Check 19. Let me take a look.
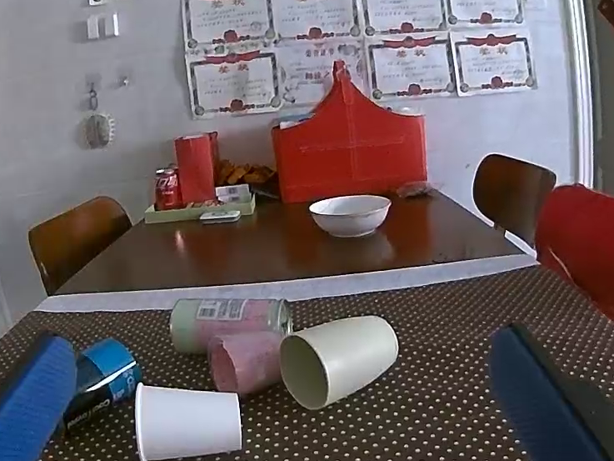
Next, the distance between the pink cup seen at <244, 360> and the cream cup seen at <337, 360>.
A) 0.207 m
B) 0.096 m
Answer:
B)
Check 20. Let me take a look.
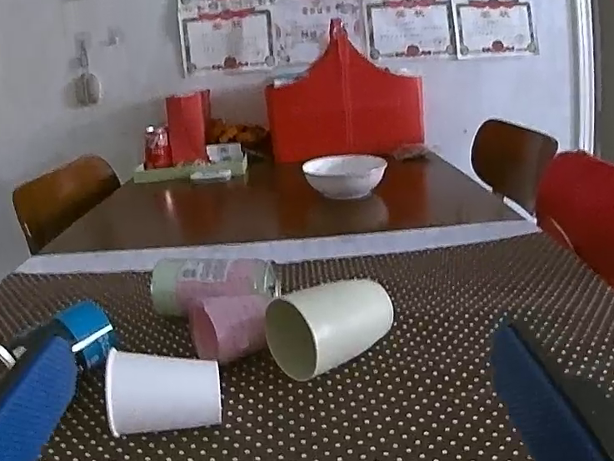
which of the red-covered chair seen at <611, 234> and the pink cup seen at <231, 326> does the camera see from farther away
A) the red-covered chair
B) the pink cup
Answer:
A)
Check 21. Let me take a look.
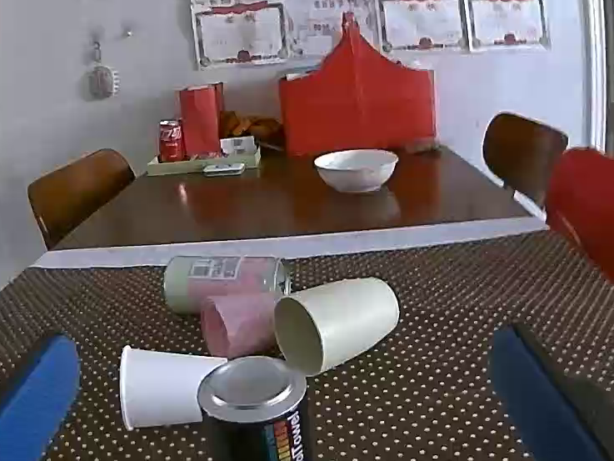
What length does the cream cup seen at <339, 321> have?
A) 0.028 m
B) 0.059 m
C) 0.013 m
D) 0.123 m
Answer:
D)
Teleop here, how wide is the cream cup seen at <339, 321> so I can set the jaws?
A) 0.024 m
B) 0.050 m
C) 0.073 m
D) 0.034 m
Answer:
C)
